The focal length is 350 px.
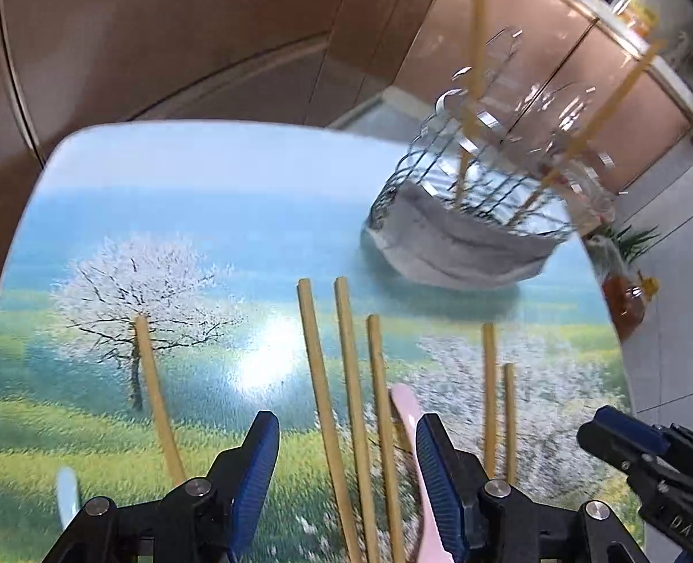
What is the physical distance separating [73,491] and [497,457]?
10.89 inches

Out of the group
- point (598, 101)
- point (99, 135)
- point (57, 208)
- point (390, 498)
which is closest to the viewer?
point (390, 498)

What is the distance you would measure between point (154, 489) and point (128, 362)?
76 mm

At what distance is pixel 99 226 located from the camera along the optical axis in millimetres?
209

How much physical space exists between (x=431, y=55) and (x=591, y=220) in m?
0.741

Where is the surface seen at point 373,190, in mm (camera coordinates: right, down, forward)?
(24, -80, 300)

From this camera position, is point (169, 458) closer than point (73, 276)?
Yes

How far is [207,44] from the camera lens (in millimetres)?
336

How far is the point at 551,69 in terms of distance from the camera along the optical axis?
2.668ft

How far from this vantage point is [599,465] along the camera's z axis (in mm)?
235

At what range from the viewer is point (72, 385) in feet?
0.513

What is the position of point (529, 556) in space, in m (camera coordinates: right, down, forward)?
(0.037, 0.054, 0.047)

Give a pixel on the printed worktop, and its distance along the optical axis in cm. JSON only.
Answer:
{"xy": [123, 213], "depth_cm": 22.0}

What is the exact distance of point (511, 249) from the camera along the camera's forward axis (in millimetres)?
215

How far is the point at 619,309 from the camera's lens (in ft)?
2.391

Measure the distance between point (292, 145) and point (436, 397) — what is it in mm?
240

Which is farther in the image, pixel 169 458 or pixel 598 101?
pixel 598 101

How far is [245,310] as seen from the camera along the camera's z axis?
0.214 metres
